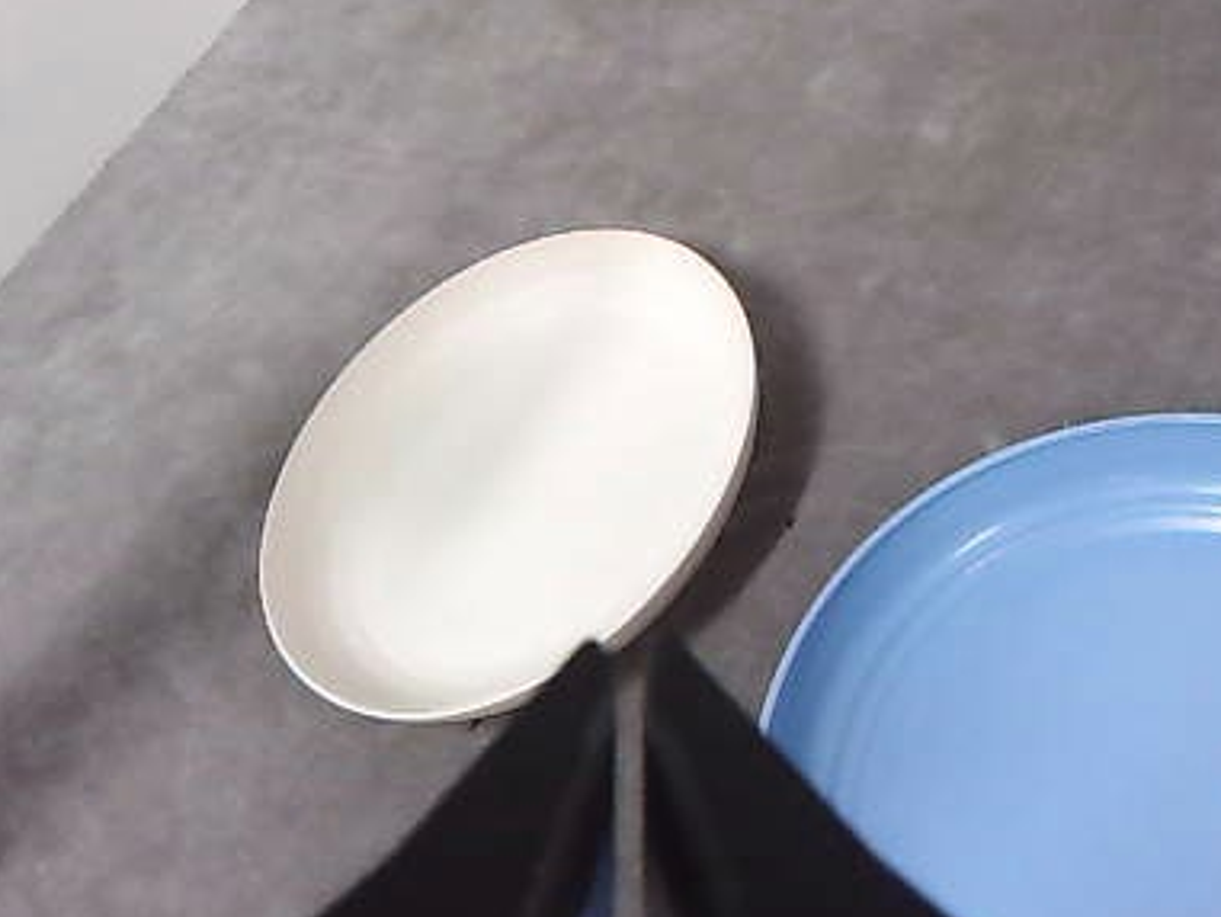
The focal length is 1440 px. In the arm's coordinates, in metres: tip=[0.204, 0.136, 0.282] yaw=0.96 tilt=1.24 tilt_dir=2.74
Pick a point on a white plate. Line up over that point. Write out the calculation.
White plate: pixel (514, 469)
Going straight down, the gripper lands: below the image
Offset right in the image ≈ -0.177 m
Offset up in the image ≈ 0.277 m
Image right, in the arm's axes = (cos(yaw), sin(yaw)) = (cos(0.96), sin(0.96)) = (0.574, 0.819)
Image up, in the arm's axes = (-sin(yaw), cos(yaw)) = (-0.819, 0.574)
Move = offset right × image right + offset up × image up = -0.177 × (0.574, 0.819) + 0.277 × (-0.819, 0.574) = (-0.328, 0.014) m
New position = tip + move = (0.204, 0.136) + (-0.328, 0.014) = (-0.124, 0.150) m
Distance to move = √((-0.328)² + 0.014²) = 0.328 m
Lined up before the move (within 0.02 m)? 0.328 ≥ 0.02, so no
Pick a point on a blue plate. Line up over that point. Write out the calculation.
Blue plate: pixel (1219, 745)
Going straight down, the gripper lands: below the image
Offset right in the image ≈ 0.024 m
Offset up in the image ≈ 0.121 m
Image right, in the arm's axes = (cos(yaw), sin(yaw)) = (cos(0.96), sin(0.96)) = (0.574, 0.819)
Image up, in the arm's axes = (-sin(yaw), cos(yaw)) = (-0.819, 0.574)
Move = offset right × image right + offset up × image up = 0.024 × (0.574, 0.819) + 0.121 × (-0.819, 0.574) = (-0.085, 0.089) m
New position = tip + move = (0.204, 0.136) + (-0.085, 0.089) = (0.119, 0.225) m
Distance to move = √((-0.085)² + 0.089²) = 0.123 m
Lined up before the move (within 0.02 m)? 0.123 ≥ 0.02, so no
